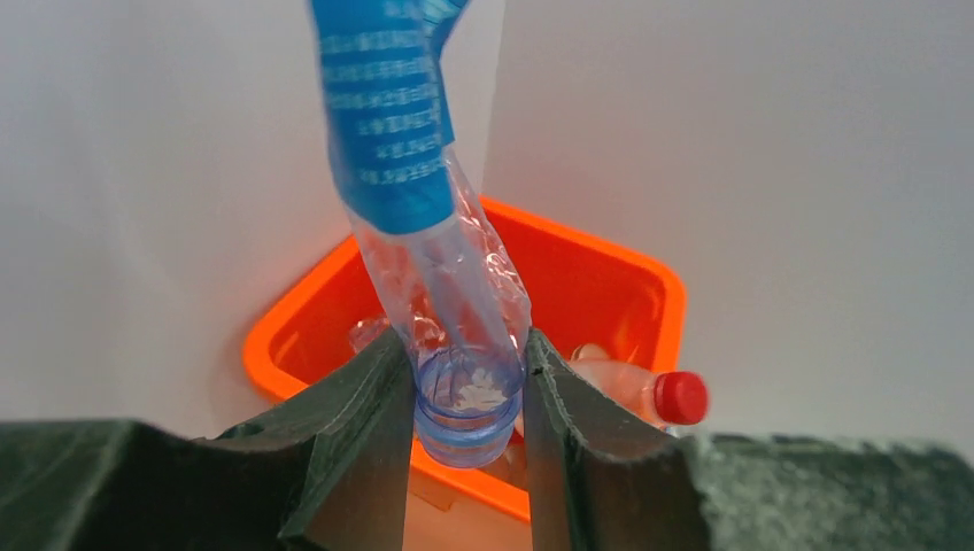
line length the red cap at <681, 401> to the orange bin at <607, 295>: 23.8cm
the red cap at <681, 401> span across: 3.1cm
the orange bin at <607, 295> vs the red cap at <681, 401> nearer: the red cap
